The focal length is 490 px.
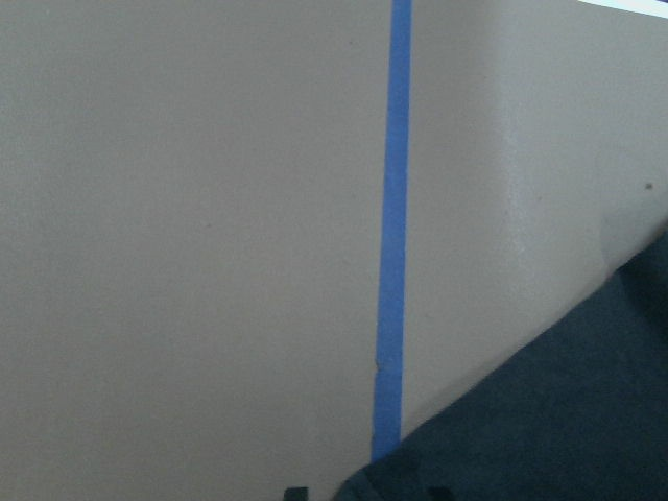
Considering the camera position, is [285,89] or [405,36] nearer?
[285,89]

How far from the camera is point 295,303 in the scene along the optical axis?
0.604 feet

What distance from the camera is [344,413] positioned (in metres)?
0.171

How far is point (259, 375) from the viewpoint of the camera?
172mm

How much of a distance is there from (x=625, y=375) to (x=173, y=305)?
0.568ft

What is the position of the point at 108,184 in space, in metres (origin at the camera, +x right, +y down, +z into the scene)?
(-0.090, -0.028, 0.193)

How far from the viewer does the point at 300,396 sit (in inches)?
6.74

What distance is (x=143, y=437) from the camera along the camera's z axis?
160 millimetres

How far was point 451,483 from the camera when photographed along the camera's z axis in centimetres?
16.3

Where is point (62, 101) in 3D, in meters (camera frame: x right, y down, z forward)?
(-0.115, -0.064, 0.205)

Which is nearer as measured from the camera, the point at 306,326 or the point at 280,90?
the point at 306,326

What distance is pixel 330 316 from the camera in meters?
0.184

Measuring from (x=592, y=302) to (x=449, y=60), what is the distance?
133mm

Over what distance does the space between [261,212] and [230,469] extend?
0.095 m

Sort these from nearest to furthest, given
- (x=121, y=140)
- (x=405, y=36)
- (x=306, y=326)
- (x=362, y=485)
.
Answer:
1. (x=362, y=485)
2. (x=306, y=326)
3. (x=121, y=140)
4. (x=405, y=36)

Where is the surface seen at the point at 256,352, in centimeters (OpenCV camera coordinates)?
(-2.8, 3.6, 17.5)

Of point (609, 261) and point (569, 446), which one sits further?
point (609, 261)

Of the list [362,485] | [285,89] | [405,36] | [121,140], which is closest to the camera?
[362,485]

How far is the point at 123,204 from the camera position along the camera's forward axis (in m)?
0.191

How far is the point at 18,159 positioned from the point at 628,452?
25.7 cm

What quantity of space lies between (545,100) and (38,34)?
0.784ft

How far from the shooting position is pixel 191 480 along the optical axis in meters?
0.157

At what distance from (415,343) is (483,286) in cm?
3.8
